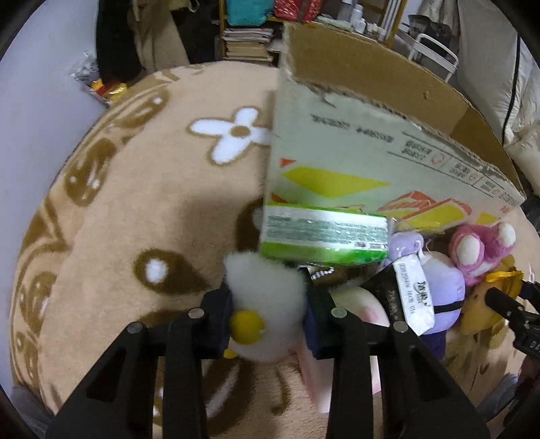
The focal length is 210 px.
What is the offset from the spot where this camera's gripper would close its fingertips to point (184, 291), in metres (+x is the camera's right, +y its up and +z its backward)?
(-0.058, -0.016, -0.003)

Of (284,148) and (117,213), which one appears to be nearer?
(284,148)

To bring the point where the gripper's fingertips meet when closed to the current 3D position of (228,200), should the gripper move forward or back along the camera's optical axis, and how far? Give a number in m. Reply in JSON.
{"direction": "forward", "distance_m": 0.034}

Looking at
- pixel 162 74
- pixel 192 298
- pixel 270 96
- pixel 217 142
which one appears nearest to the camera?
pixel 192 298

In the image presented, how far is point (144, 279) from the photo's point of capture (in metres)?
0.134

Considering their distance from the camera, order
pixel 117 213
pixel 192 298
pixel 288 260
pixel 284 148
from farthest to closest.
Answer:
1. pixel 117 213
2. pixel 192 298
3. pixel 288 260
4. pixel 284 148

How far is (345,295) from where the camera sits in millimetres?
115

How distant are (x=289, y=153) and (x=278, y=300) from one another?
66 millimetres

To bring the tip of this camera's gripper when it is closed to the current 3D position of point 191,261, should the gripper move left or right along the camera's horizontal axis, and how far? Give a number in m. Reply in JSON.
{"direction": "left", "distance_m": 0.055}

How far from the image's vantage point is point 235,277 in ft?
0.318

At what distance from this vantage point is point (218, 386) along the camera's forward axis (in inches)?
4.35

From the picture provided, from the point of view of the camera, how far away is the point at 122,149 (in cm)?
19.2

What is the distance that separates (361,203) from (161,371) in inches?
7.05

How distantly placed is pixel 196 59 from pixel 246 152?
3.047 feet

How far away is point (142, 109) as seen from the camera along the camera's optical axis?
21.9cm

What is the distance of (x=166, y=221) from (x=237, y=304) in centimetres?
10.0

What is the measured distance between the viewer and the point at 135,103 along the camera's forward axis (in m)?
0.246

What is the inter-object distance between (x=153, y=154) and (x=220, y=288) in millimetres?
166

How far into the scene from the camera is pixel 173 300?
0.130 meters

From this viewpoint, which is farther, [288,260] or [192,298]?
[192,298]

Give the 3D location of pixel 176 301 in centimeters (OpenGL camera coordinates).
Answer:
(-6.5, -5.8, -13.0)

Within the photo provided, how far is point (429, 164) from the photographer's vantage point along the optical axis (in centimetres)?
7.8

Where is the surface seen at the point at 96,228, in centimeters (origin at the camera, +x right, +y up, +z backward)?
(-16.5, -0.8, -15.1)

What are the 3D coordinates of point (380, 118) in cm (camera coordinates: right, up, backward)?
(4.2, 3.8, -6.2)

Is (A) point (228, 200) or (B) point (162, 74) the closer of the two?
(A) point (228, 200)

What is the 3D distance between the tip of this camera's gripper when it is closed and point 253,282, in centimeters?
3.7
